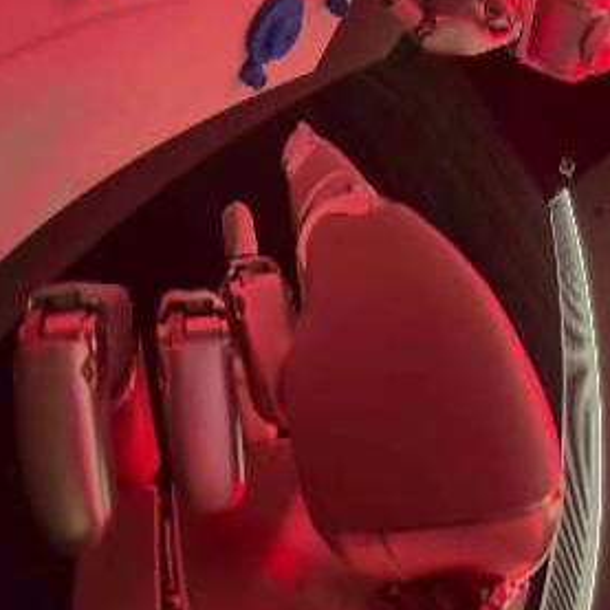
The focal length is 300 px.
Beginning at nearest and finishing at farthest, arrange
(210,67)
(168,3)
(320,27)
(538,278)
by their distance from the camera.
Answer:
(168,3), (210,67), (320,27), (538,278)

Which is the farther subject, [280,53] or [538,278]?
[538,278]

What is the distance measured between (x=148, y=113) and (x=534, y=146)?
8.793 feet

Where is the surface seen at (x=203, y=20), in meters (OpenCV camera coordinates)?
(-0.068, -0.144, 0.148)

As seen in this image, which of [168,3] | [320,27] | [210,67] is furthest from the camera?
[320,27]

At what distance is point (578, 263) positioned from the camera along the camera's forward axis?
145.7cm

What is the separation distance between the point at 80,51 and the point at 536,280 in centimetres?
195.6

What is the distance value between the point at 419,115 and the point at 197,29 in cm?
146.3

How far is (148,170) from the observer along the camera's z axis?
23.9 centimetres

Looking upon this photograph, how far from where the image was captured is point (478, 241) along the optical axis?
4.041 ft

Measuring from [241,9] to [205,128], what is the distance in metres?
0.121

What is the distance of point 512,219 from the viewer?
145.1 cm

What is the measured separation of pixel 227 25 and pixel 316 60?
0.701ft

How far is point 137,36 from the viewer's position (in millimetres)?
116

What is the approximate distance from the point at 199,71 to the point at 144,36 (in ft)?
0.231

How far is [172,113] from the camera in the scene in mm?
197

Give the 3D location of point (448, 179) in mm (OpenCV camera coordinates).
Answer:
(685, -472, 1255)

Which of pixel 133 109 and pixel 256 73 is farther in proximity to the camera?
pixel 256 73

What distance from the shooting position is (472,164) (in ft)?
4.621

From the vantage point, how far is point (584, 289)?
4.425ft

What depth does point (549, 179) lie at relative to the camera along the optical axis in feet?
6.013

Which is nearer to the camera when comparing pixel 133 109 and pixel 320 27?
pixel 133 109

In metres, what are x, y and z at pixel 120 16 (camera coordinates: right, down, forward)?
(-0.090, -0.105, 0.096)
